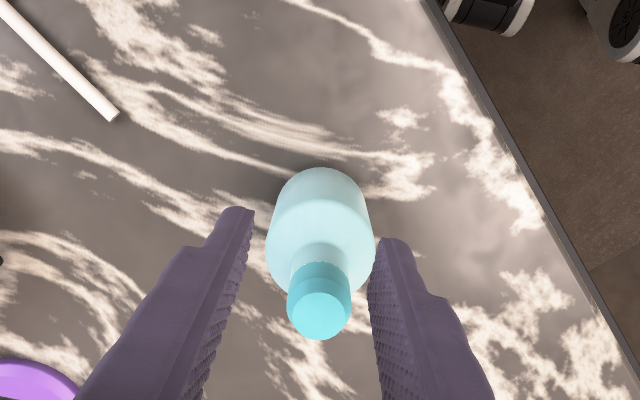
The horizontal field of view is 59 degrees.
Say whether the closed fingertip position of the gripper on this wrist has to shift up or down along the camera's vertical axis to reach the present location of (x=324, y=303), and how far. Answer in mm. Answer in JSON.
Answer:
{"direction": "down", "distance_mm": 23}

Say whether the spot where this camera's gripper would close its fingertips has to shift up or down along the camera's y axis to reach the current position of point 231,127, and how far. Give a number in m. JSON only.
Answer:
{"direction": "up", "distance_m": 0.067}

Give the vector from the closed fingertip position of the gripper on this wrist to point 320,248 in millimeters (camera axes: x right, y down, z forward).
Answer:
(3, 4, 61)

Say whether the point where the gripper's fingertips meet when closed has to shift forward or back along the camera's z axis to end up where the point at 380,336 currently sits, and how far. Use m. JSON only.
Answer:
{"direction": "back", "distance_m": 0.042}

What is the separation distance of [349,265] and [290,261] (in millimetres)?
30

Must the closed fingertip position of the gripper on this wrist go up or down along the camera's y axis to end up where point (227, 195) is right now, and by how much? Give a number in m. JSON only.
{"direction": "up", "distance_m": 0.023}

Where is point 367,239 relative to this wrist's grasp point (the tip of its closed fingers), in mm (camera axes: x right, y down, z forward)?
(28, 1, 86)

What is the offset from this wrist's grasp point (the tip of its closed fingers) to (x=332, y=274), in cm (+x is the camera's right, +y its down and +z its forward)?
(0.8, 1.3, 3.5)

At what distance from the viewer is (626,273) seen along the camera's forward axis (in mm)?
1341

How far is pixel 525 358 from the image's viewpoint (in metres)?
0.413

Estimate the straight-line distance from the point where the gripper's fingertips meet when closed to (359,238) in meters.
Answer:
0.085

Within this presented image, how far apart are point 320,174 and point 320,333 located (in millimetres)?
133

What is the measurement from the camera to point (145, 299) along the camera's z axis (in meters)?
0.125

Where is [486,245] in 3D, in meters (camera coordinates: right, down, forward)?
(0.115, 0.032, 0.388)

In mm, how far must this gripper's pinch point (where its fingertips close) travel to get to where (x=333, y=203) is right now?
87

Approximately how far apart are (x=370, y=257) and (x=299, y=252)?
43mm

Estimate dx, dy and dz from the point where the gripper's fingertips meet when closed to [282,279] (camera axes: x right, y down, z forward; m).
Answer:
(-0.017, 0.022, 0.087)

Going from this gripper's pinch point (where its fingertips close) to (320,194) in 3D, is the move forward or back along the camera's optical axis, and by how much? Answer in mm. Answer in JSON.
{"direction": "forward", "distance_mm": 94}

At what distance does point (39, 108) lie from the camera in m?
0.365

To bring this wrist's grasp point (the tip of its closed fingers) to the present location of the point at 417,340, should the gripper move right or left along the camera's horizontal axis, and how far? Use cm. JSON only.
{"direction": "right", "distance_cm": 2.6}
